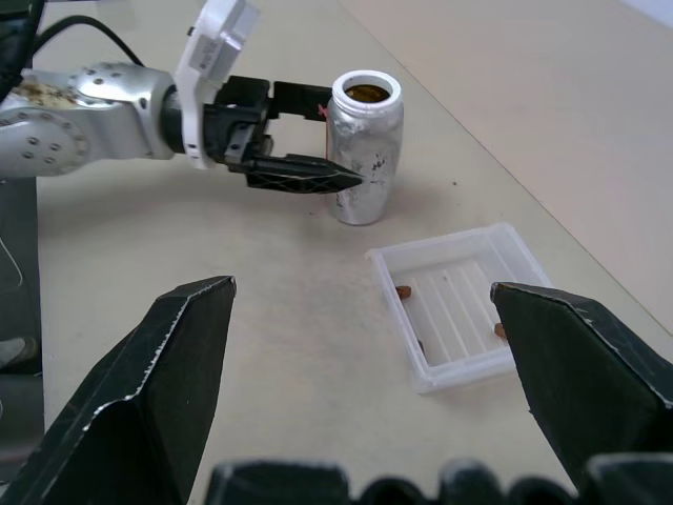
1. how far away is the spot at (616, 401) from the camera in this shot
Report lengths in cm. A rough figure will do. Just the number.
6
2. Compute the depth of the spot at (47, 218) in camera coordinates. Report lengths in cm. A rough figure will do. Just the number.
33
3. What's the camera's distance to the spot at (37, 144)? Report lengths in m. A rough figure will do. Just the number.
0.26
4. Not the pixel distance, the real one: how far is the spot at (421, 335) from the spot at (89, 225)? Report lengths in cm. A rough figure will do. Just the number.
27
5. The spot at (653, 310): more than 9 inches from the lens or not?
Yes.
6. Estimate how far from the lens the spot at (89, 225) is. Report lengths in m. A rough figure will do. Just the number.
0.33
